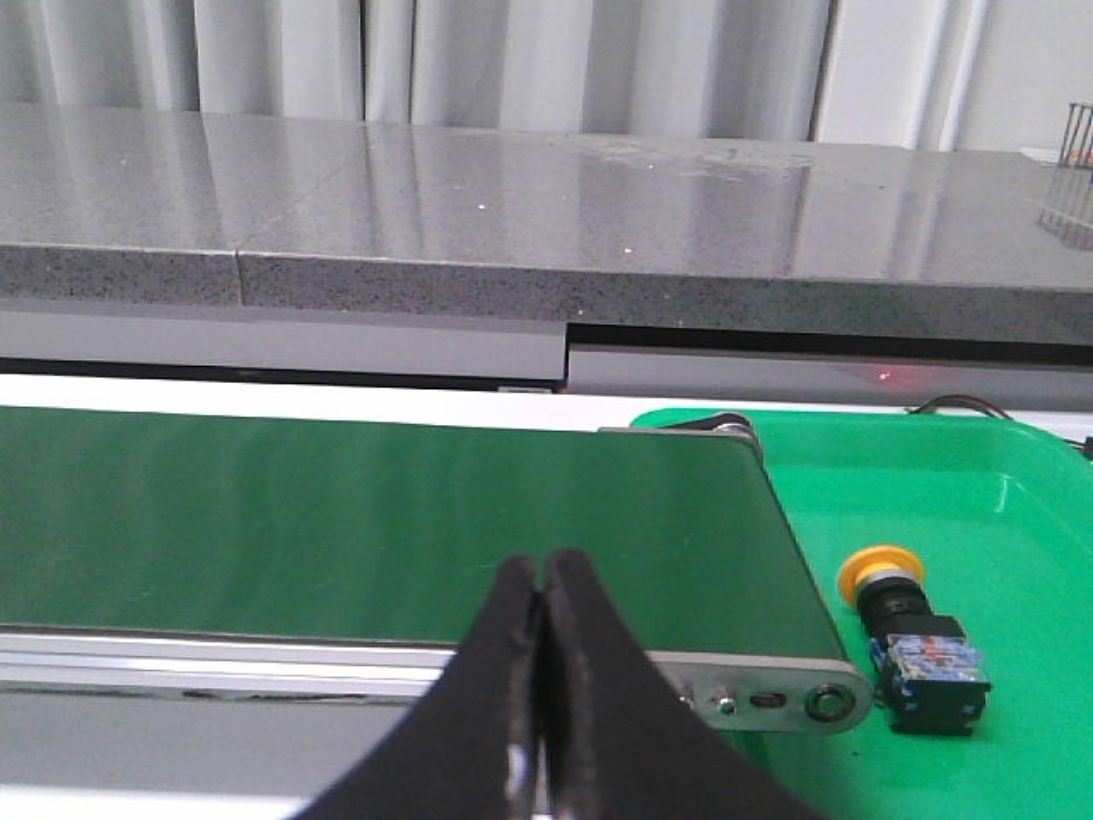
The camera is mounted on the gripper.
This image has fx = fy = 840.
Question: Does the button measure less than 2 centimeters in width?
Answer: No.

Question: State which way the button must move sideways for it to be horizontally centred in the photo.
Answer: Left.

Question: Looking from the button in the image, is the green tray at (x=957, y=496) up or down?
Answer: Up.

